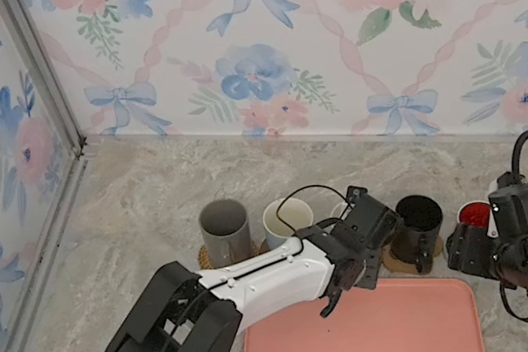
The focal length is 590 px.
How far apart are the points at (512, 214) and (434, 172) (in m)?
0.50
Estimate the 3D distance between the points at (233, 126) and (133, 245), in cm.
33.4
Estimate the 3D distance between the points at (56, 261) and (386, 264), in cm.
59.6
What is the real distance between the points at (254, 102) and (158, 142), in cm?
22.0
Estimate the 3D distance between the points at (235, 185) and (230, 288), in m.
0.62
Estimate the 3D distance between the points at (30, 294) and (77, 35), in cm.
47.5
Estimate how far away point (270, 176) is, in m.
1.18
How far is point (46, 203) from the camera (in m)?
1.17
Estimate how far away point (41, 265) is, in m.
1.09
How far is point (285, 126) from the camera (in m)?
1.24
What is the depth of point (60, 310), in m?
0.99
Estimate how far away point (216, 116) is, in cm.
122.6
